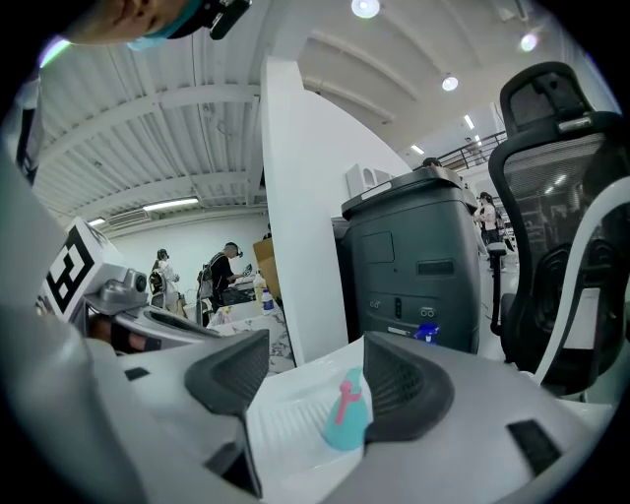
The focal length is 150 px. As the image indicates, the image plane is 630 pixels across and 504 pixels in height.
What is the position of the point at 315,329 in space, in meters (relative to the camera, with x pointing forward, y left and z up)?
(0.588, 0.002, -0.313)

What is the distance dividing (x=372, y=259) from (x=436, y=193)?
0.348m

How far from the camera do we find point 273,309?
2.883 feet

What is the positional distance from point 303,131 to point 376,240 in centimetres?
63.5

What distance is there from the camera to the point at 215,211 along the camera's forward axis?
334.9cm

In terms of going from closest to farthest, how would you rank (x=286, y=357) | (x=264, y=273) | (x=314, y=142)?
(x=314, y=142), (x=286, y=357), (x=264, y=273)

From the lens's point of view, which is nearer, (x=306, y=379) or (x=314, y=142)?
(x=306, y=379)

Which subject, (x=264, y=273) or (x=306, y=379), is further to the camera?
(x=264, y=273)

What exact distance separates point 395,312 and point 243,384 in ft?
1.996

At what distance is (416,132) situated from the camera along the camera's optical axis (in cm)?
378.5

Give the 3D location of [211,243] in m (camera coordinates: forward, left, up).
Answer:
(3.317, 2.665, 0.297)

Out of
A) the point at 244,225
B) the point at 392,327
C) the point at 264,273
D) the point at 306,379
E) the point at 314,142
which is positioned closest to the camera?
the point at 306,379

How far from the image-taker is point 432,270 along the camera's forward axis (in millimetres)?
413

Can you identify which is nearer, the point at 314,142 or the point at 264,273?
the point at 314,142

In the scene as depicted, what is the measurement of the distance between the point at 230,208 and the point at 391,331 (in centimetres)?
419.6

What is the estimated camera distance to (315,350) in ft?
1.912

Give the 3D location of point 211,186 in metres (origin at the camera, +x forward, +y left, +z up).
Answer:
(2.562, 2.187, 1.439)

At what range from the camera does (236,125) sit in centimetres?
140.3

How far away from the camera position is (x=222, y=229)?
344.0cm

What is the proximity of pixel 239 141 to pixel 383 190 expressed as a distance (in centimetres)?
231.4

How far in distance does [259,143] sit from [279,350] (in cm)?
224.3

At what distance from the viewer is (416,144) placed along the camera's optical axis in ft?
13.457

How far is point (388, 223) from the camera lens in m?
0.528
